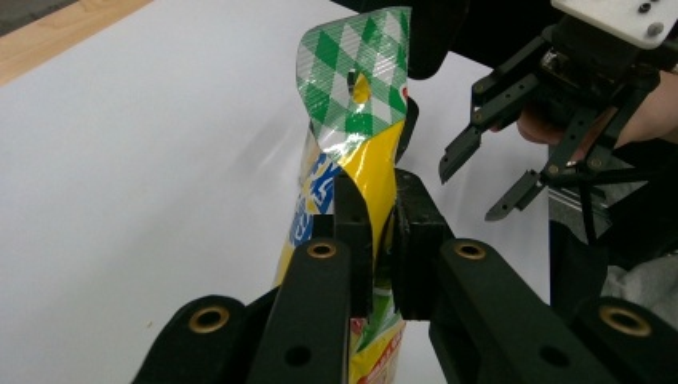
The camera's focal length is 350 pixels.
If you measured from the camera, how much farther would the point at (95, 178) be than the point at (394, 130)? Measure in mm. Approx. 164 mm
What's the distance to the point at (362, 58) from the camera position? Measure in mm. Approx. 106 mm
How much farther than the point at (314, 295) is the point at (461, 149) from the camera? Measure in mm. Approx. 169 mm
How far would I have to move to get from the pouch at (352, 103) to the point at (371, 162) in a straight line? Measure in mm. Approx. 20 mm
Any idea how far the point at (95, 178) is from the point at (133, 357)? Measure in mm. Approx. 141 mm
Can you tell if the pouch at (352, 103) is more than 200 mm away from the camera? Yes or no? No
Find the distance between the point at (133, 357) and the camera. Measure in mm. Approx. 207 mm
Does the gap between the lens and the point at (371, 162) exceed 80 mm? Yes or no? Yes
